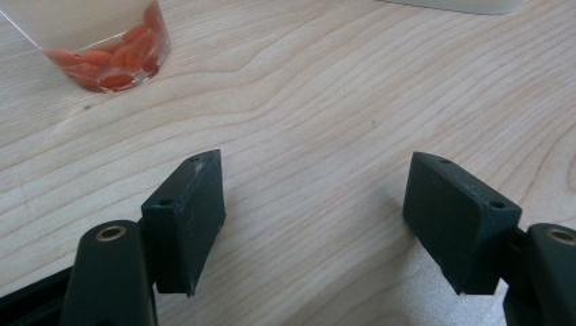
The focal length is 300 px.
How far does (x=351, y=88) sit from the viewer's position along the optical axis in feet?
0.435

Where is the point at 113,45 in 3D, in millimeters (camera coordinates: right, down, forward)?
(-68, -46, 114)

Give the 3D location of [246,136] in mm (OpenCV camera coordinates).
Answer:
(-17, -11, 120)

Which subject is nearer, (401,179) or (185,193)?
(185,193)

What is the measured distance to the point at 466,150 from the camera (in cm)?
11.8

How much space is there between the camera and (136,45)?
121mm

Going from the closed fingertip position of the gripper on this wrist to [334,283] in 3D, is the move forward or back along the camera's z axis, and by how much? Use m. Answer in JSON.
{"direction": "back", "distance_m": 0.019}

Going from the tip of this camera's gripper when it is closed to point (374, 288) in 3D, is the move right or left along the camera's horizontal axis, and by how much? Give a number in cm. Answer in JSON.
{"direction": "right", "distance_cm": 1.8}

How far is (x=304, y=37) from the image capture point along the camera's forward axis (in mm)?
149

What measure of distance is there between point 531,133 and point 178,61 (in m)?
0.159

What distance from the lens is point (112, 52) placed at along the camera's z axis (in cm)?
11.6

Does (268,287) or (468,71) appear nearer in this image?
(268,287)

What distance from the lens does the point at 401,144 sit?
0.390 ft

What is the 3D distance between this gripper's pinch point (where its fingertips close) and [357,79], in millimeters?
56

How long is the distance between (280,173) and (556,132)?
11.6 centimetres

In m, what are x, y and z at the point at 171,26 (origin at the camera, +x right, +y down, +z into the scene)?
(-0.060, -0.071, 0.152)

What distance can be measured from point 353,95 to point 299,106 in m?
0.025

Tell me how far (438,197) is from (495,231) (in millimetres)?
16

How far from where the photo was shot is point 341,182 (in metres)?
0.111

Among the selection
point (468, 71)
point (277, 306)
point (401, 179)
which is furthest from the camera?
point (468, 71)

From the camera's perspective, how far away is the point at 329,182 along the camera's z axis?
111 millimetres

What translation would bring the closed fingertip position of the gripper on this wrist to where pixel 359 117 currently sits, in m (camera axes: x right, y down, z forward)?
(0.021, -0.027, 0.011)

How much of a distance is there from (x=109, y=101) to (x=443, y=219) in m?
0.136

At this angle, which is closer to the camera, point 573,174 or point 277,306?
point 277,306

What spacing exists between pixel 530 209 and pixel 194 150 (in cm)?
12.7

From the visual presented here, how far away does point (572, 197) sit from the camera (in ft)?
0.356

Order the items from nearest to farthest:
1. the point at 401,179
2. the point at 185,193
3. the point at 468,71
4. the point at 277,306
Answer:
the point at 185,193 → the point at 277,306 → the point at 401,179 → the point at 468,71
